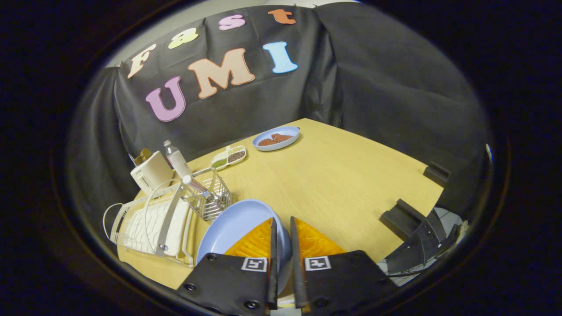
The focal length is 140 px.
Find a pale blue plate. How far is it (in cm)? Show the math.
Pixel: (291, 131)
Opposite edges: (254, 146), (299, 131)
Span in pixels = √((299 - 254)² + (146 - 131)²) = 47 px
Physical span ≈ 20.6 cm
Depth = focal length · physical span / span in pixels = 140 · 20.6 / 47 = 61.4 cm
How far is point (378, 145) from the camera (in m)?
0.402
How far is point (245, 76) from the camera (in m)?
0.670
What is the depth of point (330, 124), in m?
0.958
